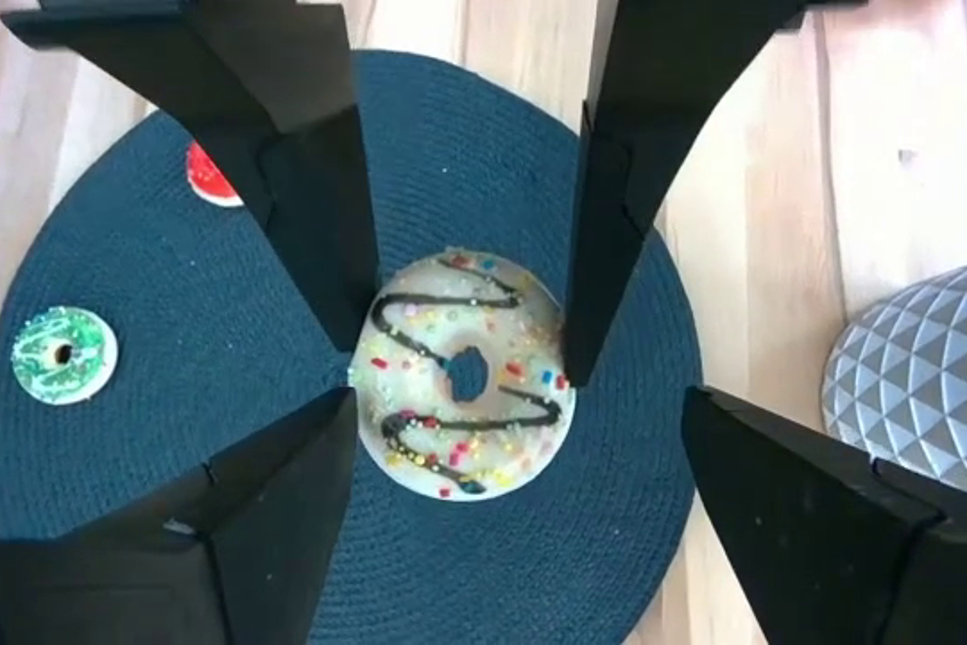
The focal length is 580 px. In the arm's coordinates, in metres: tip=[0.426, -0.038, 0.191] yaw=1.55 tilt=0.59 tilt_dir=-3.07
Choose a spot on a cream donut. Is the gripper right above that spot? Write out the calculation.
Cream donut: pixel (464, 450)
Spot straight below the gripper: (534, 419)
Gap right in the picture ≈ -0.013 m
Gap up in the picture ≈ -0.006 m
Picture right, in the arm's axes = (cos(yaw), sin(yaw)) = (cos(1.55), sin(1.55)) = (0.021, 1.000)
Picture up, in the arm's axes = (-sin(yaw), cos(yaw)) = (-1.000, 0.021)
Move = gap right · picture right + gap up · picture up = -0.013 · (0.021, 1.000) + (-0.006) · (-1.000, 0.021) = (0.006, -0.013) m
Target = tip + move = (0.426, -0.038) + (0.006, -0.013) = (0.432, -0.051) m
Length of the move = √(0.006² + (-0.013)²) = 0.014 m
Lined up (within 0.02 m)? 0.014 < 0.02, so yes
